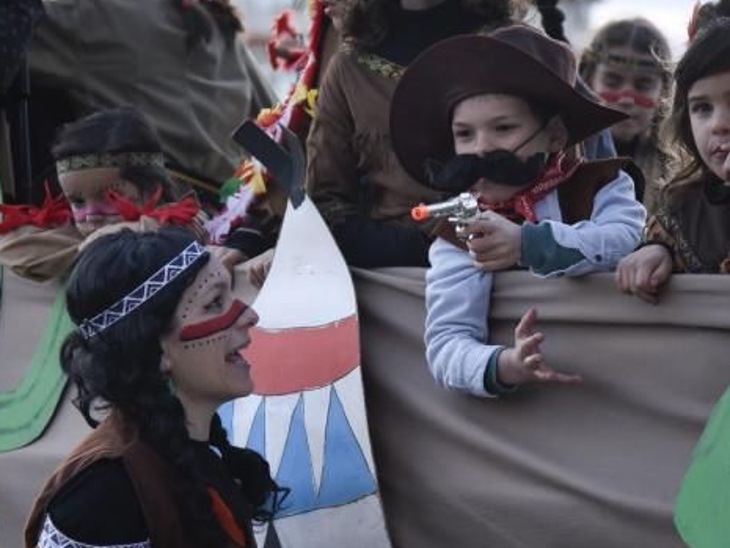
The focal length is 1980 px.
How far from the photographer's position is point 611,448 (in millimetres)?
3594

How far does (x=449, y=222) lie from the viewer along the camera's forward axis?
12.7 feet

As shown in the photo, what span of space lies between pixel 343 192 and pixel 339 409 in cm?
61

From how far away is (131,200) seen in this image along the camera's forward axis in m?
4.81

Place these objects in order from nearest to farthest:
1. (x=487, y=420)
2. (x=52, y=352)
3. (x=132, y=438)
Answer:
(x=132, y=438)
(x=487, y=420)
(x=52, y=352)

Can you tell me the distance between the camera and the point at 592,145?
14.3 feet

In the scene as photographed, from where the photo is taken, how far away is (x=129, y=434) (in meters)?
3.25

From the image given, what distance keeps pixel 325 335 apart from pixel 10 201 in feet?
6.01

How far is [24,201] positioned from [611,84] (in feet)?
5.59

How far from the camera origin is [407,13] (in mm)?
4509

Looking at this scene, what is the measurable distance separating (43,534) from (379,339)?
1.13 m

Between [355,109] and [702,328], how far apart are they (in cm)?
118

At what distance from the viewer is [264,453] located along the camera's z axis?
398cm

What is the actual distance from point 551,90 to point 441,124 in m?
0.26

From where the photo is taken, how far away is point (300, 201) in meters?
4.21

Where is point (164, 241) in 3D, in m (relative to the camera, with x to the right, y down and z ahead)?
(-0.34, -0.05, 3.33)

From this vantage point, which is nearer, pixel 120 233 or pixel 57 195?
pixel 120 233

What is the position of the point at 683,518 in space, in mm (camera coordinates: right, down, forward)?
(546, 419, 3372)

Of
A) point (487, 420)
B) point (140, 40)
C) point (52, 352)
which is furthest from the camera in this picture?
point (140, 40)

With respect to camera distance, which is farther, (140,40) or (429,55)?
(140,40)

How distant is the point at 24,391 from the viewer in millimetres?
4878

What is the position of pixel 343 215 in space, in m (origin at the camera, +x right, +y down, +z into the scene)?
(-0.05, -0.13, 4.35)
